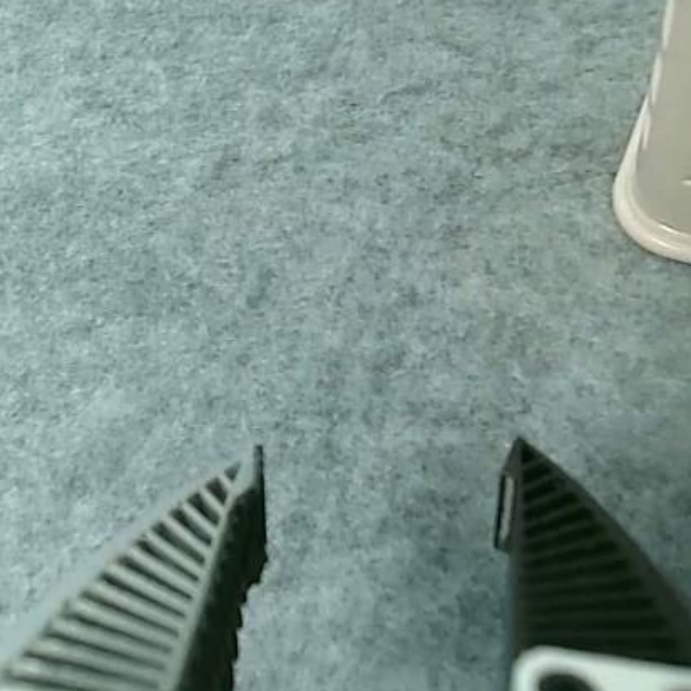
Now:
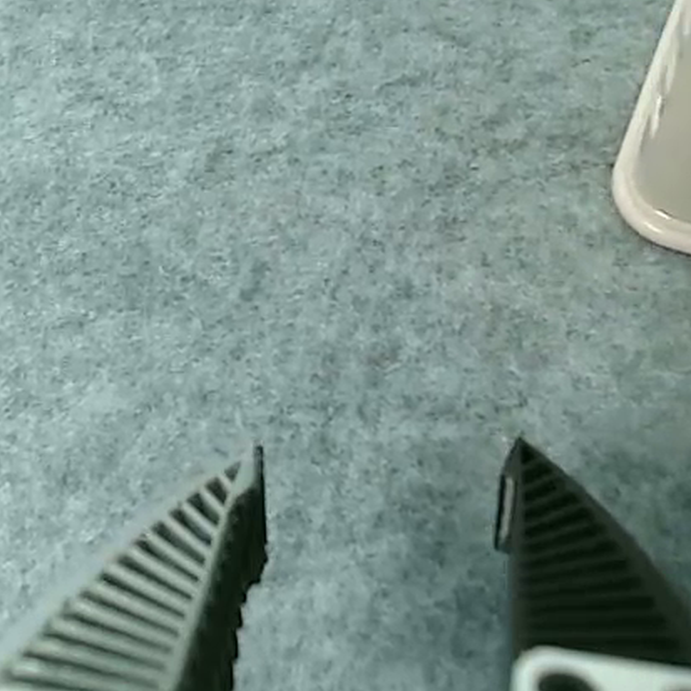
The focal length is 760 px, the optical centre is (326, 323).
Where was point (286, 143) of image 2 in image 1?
[292, 151]
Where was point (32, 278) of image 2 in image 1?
[40, 284]
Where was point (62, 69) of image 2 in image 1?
[71, 77]
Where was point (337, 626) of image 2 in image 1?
[341, 631]
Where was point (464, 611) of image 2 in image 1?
[467, 617]
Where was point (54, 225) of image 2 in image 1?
[62, 231]
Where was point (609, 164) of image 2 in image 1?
[612, 173]
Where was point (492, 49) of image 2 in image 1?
[496, 59]
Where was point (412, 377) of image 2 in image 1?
[416, 383]
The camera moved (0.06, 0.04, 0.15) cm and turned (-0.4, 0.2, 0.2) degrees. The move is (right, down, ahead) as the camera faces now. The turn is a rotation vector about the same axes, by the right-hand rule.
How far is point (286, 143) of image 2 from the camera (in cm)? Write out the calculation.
Match in image 1: (292, 151)
Lens distortion: small
Corrected for the turn = (292, 151) rotated by (0.4, -0.2, -0.2) degrees = (289, 146)
Parallax in x = 289 - 286 = 3 px, too small to triangulate
Depth ≈ 18.4 cm
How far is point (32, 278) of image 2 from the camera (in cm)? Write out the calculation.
Match in image 1: (40, 284)
Lens distortion: small
Corrected for the turn = (40, 284) rotated by (0.4, -0.2, -0.2) degrees = (37, 280)
Parallax in x = 37 - 32 = 5 px, too small to triangulate
Depth ≈ 18.4 cm
